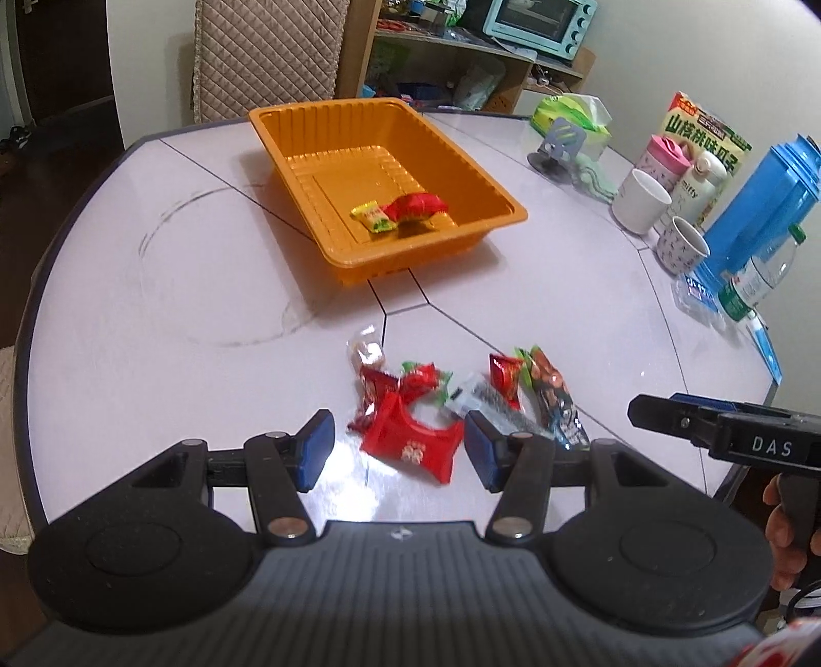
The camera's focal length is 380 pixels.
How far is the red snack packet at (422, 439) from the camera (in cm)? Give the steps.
Physical size ≈ 6.1 cm
Edge pixels: (374, 420), (454, 452)
Size in the image = √((454 − 374)² + (452 − 420)²) = 86 px
Distance = focal length × physical size ÷ size in the image = 380 × 6.1 ÷ 86 = 27.0 cm
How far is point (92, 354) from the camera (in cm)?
24.9
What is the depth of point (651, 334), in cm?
41.8
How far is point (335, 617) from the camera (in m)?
0.04
